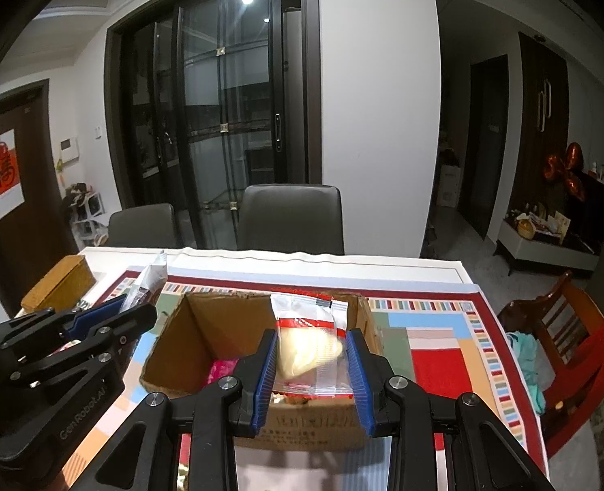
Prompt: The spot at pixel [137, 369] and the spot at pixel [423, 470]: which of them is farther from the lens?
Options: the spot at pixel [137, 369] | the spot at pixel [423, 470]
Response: the spot at pixel [137, 369]

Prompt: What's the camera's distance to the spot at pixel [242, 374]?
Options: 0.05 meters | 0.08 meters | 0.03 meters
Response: 0.08 meters

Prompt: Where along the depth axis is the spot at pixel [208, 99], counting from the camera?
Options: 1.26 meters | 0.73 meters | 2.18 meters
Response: 1.26 meters

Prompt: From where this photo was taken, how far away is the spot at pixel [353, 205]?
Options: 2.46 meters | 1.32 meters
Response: 1.32 meters

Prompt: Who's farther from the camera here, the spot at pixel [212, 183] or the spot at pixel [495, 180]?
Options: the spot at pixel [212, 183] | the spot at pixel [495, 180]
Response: the spot at pixel [495, 180]

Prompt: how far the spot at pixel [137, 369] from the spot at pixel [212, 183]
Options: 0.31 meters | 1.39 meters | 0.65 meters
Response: 1.39 meters

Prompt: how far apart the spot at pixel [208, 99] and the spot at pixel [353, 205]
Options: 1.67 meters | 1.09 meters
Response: 1.09 meters

